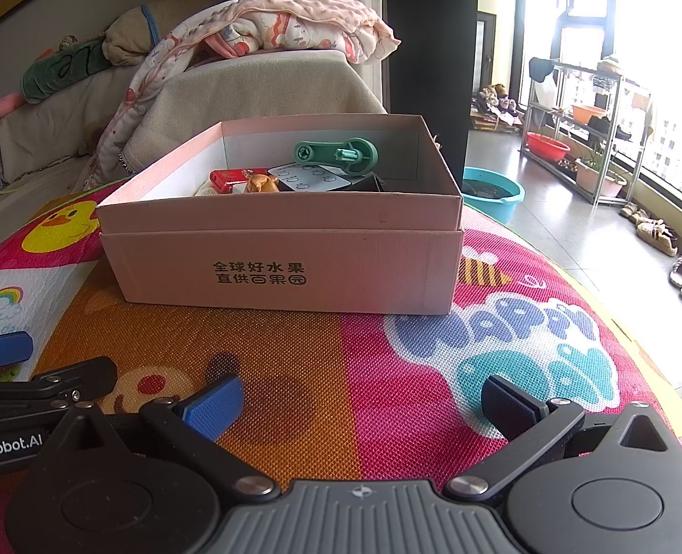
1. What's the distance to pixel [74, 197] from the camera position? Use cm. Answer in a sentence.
The camera is 38.9 centimetres from pixel [74, 197].
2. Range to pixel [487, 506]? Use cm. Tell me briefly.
Depth: 4.8 centimetres.
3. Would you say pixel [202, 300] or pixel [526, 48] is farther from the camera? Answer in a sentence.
My answer is pixel [526, 48].
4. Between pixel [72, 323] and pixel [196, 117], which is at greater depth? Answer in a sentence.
The farther one is pixel [196, 117].
